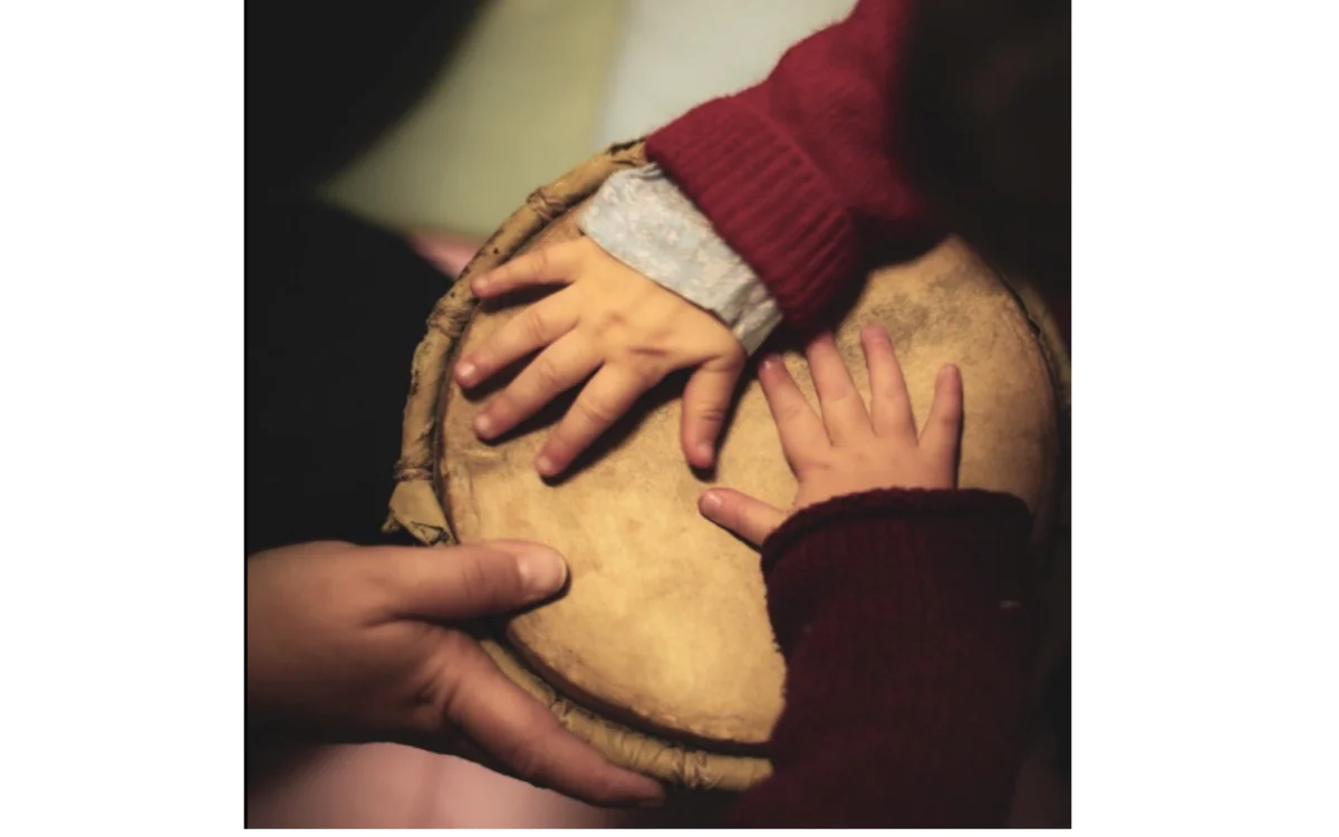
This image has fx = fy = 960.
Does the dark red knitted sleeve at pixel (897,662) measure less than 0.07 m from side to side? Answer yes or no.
no
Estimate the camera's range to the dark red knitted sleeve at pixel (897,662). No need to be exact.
15 in from the camera.
